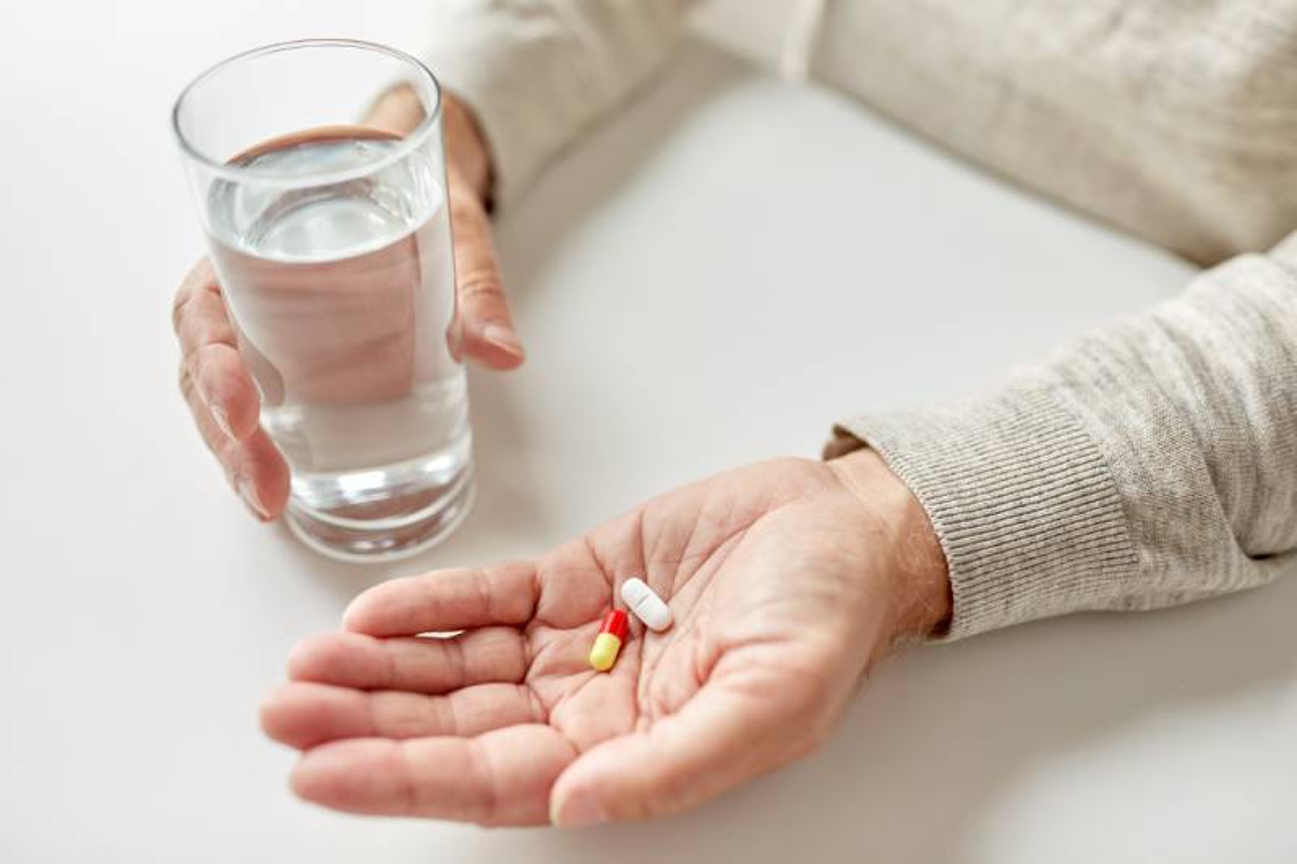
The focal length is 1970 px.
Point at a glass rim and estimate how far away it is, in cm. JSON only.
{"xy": [318, 179], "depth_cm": 50.1}
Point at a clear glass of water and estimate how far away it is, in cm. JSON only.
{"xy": [339, 287], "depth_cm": 53.1}
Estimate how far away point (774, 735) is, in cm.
50.0
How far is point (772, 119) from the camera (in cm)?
76.6
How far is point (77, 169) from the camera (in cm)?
74.9
